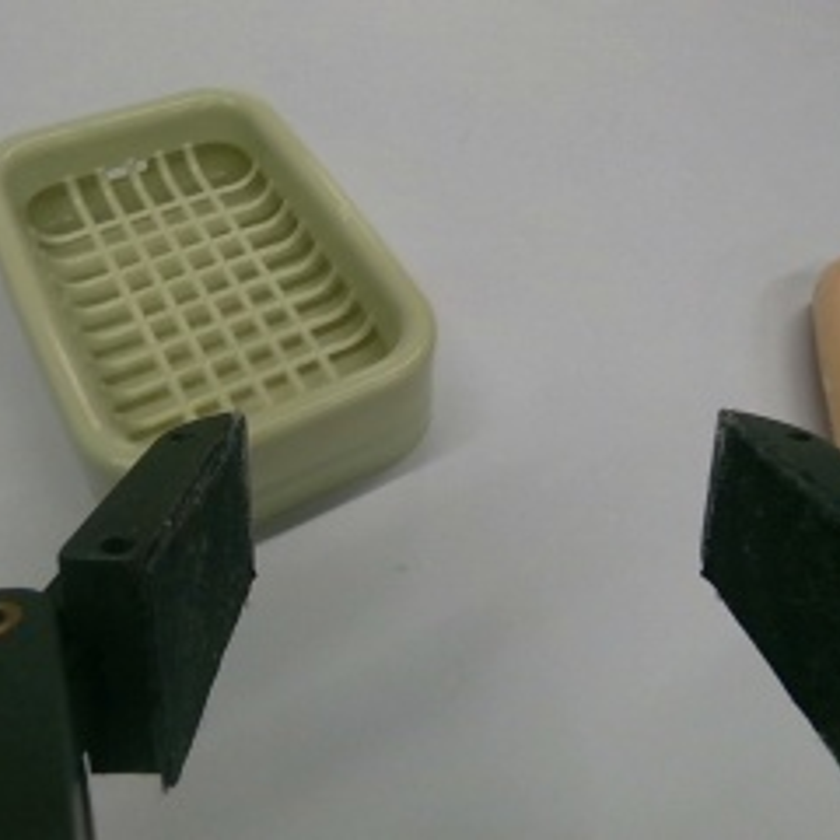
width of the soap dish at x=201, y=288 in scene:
8.3 cm
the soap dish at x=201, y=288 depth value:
19.9 cm
